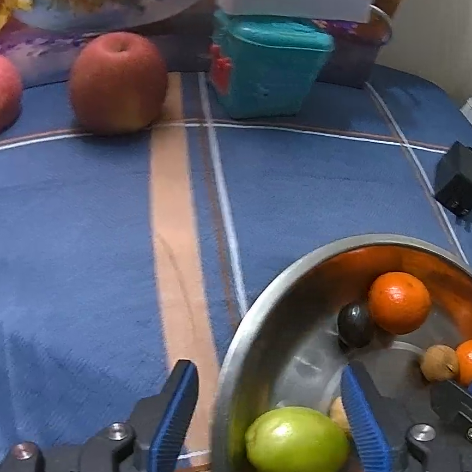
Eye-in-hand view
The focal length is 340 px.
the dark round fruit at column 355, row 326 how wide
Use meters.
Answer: 0.021
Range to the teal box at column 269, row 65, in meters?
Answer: 0.210
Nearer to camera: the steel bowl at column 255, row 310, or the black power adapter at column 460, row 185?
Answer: steel bowl
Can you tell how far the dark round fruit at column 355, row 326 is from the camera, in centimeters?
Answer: 18.5
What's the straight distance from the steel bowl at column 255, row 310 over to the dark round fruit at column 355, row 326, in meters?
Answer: 0.064
